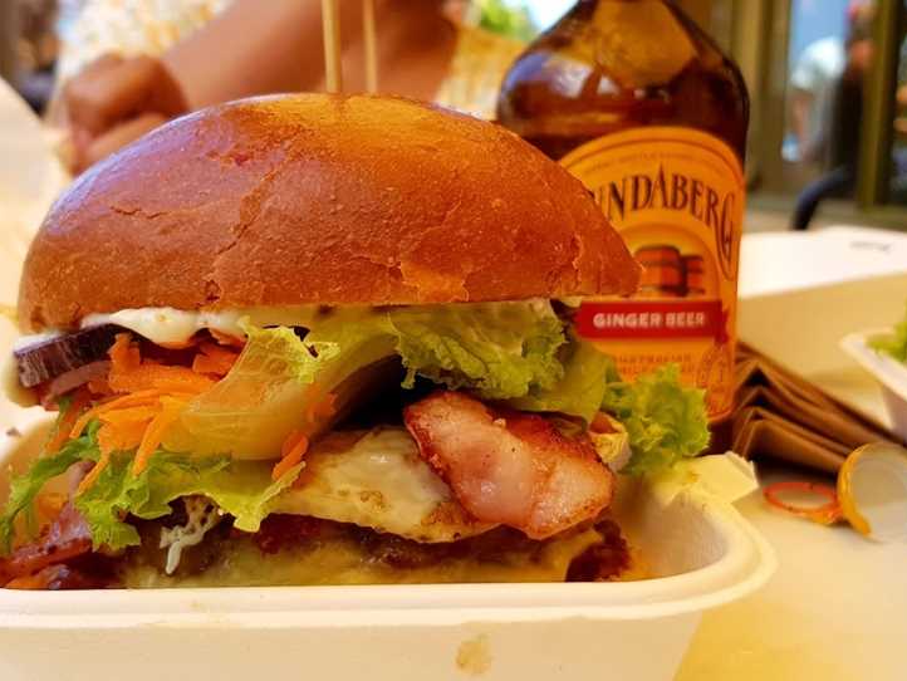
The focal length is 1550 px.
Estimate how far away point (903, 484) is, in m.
0.382
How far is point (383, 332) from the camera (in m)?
0.280
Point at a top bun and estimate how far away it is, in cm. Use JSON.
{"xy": [320, 215], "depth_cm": 27.6}
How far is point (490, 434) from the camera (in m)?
0.283
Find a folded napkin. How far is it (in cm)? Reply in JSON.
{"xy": [794, 417], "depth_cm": 42.4}
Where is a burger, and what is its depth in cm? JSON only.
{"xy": [325, 361], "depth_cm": 26.9}
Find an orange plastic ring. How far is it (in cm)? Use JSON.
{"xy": [807, 512], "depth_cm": 39.1}
